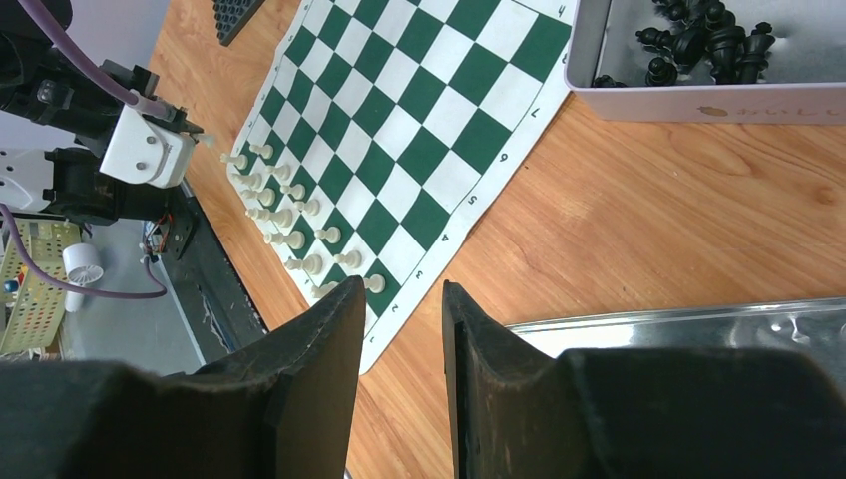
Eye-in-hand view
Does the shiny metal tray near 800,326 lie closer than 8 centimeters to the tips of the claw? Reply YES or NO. NO
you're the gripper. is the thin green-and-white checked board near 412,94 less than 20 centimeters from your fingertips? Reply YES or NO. NO
